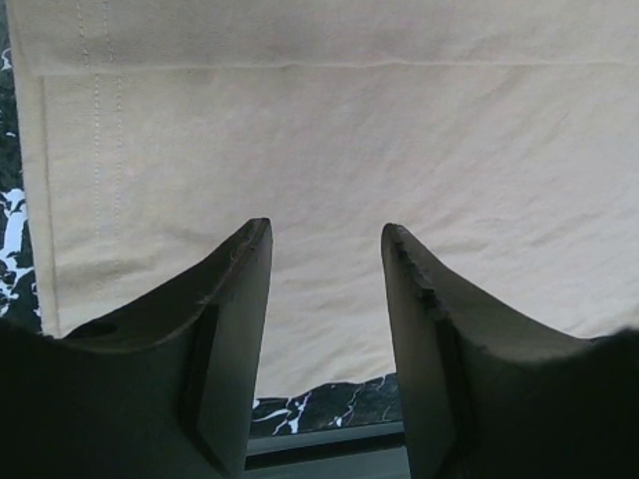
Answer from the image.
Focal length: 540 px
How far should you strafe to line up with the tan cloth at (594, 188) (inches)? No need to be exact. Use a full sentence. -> The TCP must translate sideways to align with the tan cloth at (594, 188), by 6 inches right.
